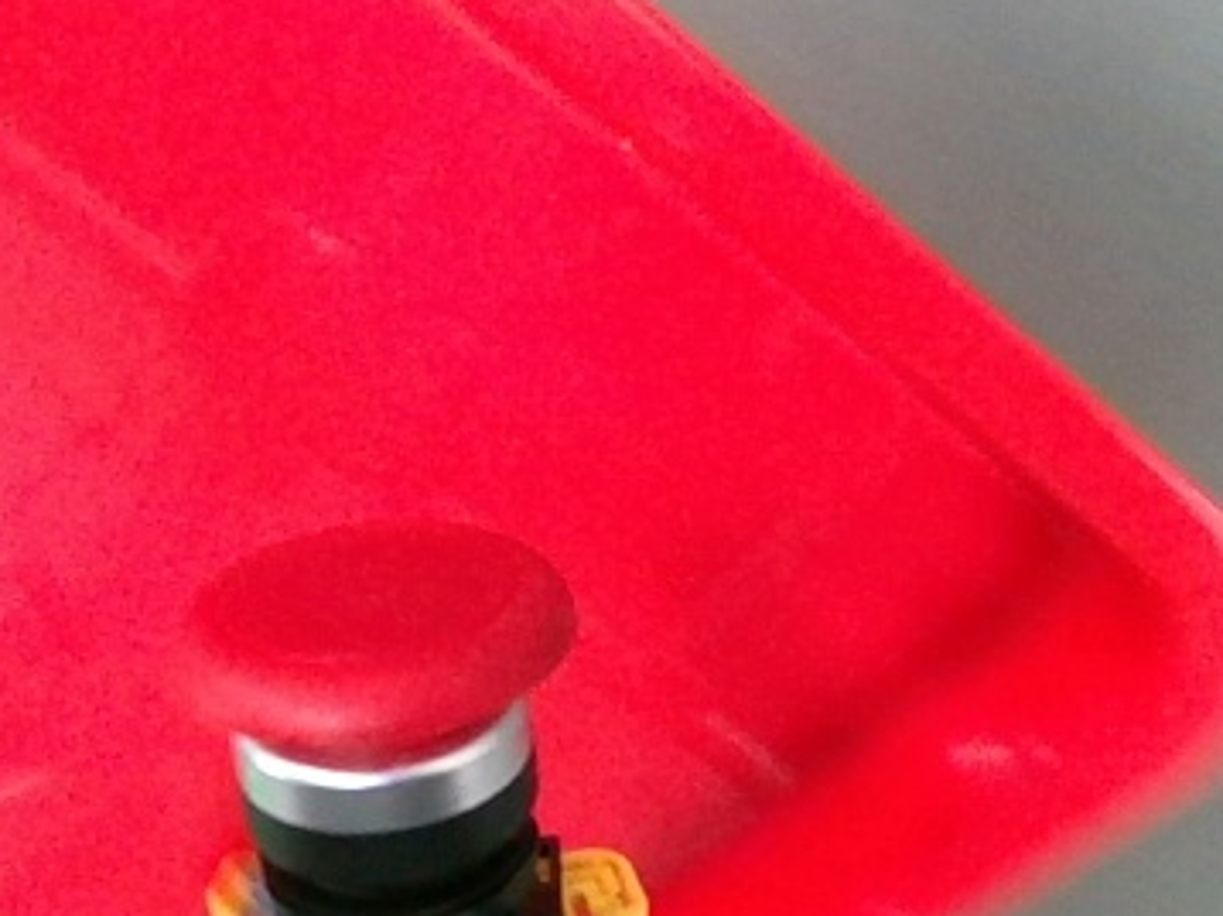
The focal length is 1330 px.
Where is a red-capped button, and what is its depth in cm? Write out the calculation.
Location: (360, 644)
Opposite edges: (193, 644), (568, 644)
Span in the image = 568 - 193 = 375 px
Physical span ≈ 3.9 cm
Distance from the camera = focal length * physical span / span in the image = 1330 * 3.9 / 375 = 13.8 cm
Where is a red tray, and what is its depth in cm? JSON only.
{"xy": [128, 165], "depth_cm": 23.3}
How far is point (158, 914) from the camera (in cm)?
33.4
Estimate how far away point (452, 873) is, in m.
0.138
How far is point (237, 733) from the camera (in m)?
0.133
